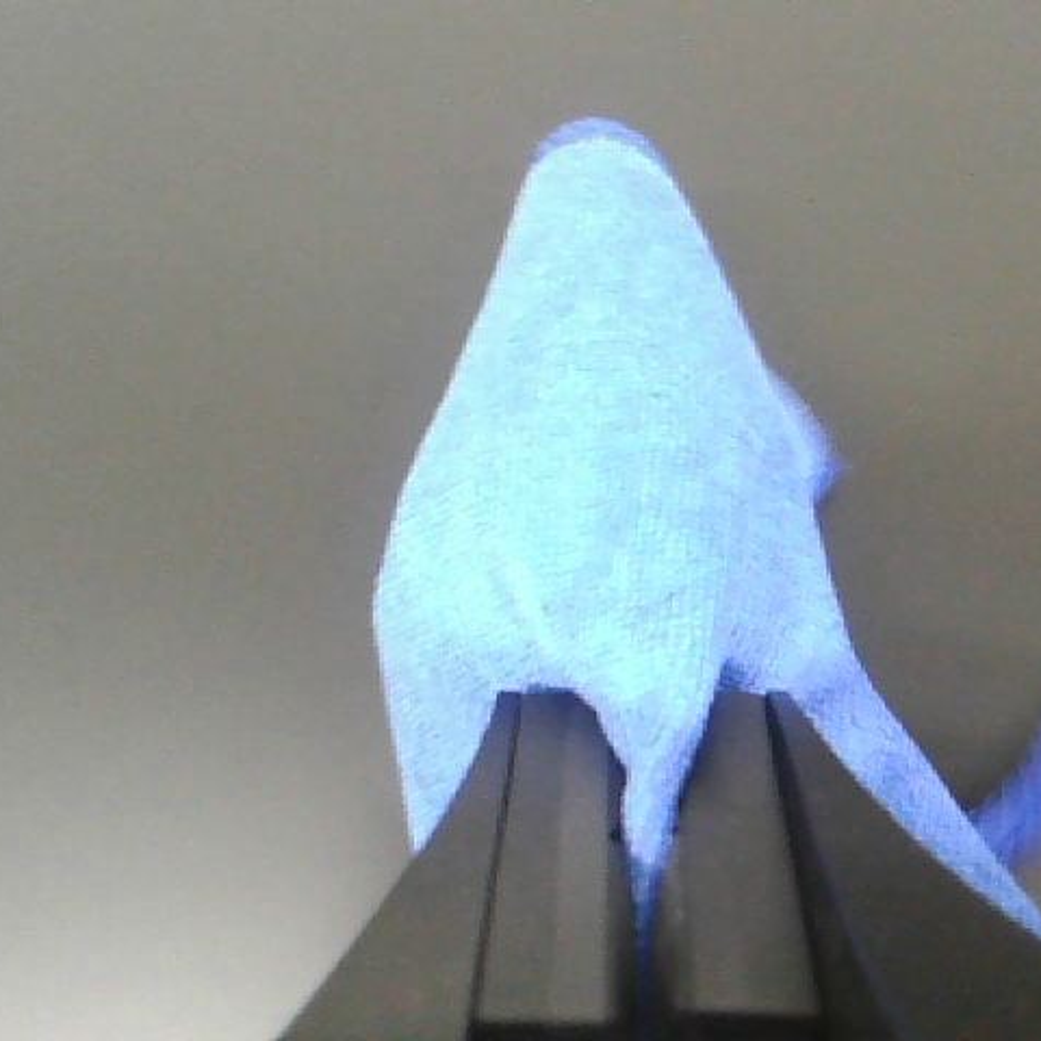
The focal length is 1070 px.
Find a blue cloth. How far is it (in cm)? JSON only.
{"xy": [603, 536], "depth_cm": 11.6}
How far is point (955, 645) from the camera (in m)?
0.18
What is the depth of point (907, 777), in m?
0.15
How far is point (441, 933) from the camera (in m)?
0.08
